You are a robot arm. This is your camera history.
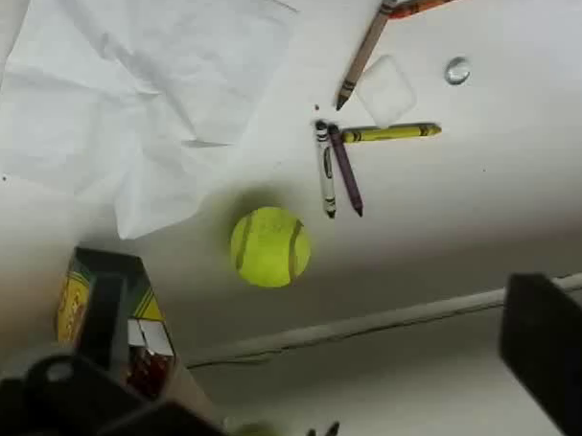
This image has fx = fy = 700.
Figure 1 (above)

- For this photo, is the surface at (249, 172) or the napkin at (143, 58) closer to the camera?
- the napkin at (143, 58)
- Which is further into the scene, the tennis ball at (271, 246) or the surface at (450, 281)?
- the surface at (450, 281)
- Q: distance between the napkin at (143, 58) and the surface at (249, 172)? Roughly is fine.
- 5 inches
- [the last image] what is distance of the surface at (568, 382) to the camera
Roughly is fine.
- 6 inches
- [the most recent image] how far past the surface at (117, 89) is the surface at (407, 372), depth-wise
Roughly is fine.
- 9 inches
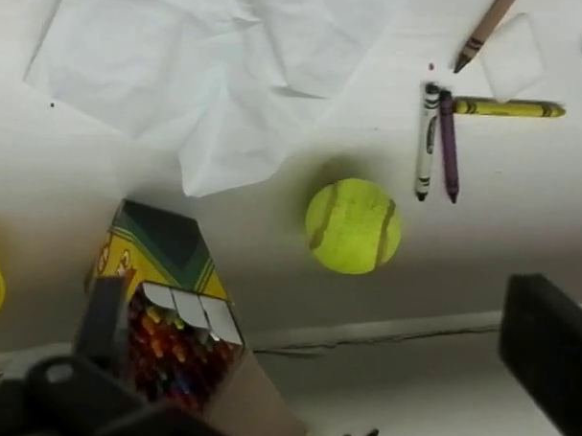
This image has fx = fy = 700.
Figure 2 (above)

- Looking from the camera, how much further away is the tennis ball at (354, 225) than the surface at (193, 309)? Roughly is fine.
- 3 inches
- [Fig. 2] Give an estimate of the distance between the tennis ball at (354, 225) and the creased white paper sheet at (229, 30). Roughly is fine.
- 6 inches
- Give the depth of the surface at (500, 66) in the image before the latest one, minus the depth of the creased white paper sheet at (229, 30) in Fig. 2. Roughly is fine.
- 8 inches
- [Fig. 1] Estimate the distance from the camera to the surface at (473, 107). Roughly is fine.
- 24 inches
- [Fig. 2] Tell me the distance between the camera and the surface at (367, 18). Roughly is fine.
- 17 inches
